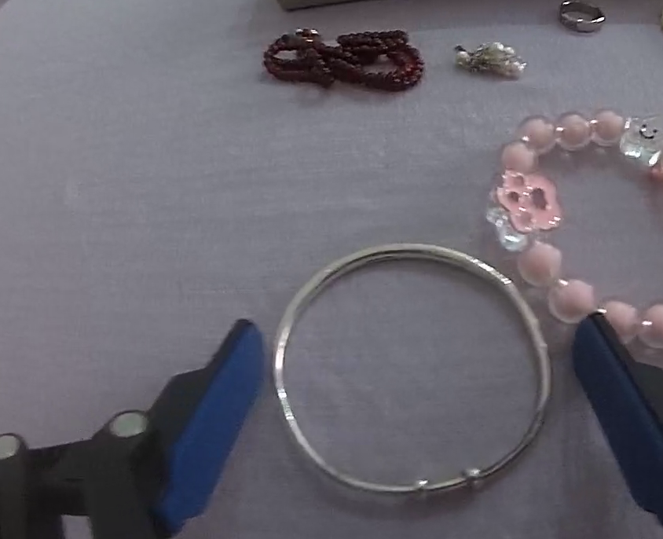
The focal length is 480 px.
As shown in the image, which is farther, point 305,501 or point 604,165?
point 604,165

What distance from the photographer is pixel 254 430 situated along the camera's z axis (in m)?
0.122

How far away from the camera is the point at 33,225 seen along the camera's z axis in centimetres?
18.2

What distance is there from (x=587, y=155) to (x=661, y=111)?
0.043m

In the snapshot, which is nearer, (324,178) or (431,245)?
(431,245)

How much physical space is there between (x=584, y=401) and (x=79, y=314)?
158 mm

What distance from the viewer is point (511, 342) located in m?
0.118

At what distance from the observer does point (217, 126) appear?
7.27 inches

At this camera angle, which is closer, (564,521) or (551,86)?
(564,521)

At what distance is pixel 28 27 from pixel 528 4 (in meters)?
0.390

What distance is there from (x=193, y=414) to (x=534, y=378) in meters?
0.081

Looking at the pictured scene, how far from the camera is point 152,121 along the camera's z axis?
19.7 cm

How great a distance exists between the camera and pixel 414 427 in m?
0.114

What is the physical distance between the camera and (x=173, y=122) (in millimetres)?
193

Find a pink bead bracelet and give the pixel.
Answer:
(616, 225)

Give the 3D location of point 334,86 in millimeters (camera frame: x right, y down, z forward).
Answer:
(0, -72, 182)

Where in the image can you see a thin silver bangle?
(412, 370)

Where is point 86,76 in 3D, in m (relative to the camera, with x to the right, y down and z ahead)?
(-0.146, -0.102, 0.236)

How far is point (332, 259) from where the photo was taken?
14.3 cm
